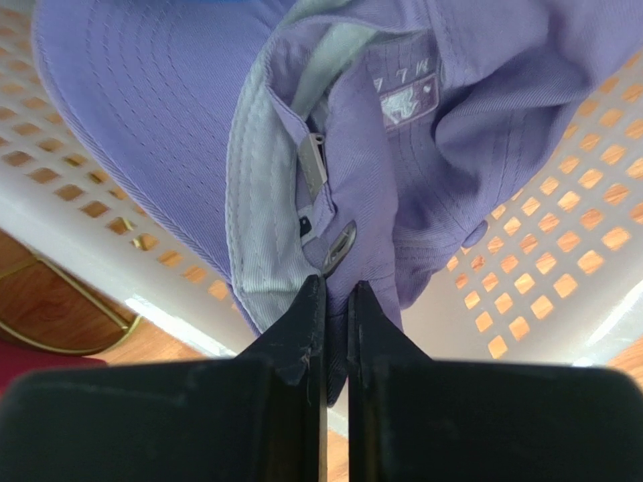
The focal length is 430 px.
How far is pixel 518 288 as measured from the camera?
0.150 metres

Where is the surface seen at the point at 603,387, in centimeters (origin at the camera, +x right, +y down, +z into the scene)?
(2.2, 1.1, 3.2)

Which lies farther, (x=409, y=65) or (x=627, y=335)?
(x=409, y=65)

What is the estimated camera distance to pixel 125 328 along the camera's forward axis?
29.2cm

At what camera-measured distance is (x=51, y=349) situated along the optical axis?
0.309m

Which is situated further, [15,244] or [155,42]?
[15,244]

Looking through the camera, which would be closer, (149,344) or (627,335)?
(627,335)

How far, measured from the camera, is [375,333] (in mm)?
95

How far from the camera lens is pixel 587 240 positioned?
133 millimetres

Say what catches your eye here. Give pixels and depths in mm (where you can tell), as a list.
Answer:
- lavender cap (443, 130): 160 mm
- white mesh basket (614, 261)

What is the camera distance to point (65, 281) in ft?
0.944

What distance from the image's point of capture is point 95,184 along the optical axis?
6.47 inches

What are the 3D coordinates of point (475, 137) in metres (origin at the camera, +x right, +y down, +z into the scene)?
(0.059, -0.040, 0.162)

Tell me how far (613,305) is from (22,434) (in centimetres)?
13.6

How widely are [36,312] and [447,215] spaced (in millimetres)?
284

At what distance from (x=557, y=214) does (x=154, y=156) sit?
146mm

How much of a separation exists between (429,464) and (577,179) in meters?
0.150

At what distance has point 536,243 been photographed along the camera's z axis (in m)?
0.152
